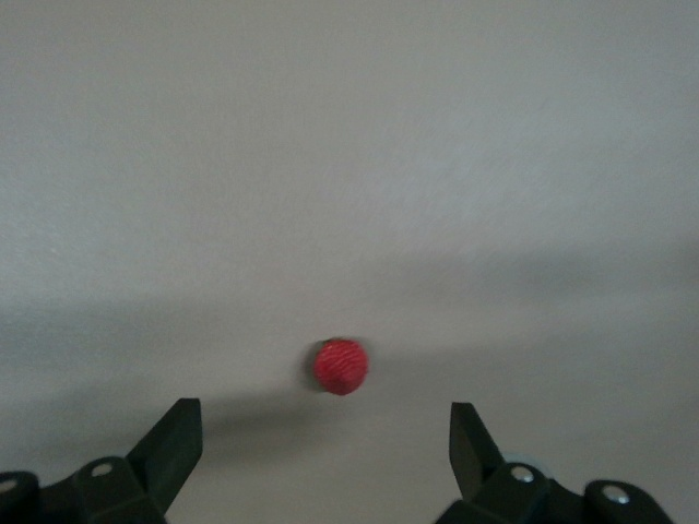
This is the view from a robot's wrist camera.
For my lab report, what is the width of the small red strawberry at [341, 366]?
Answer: 3.0 cm
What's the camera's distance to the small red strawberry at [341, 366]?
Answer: 23.6 cm
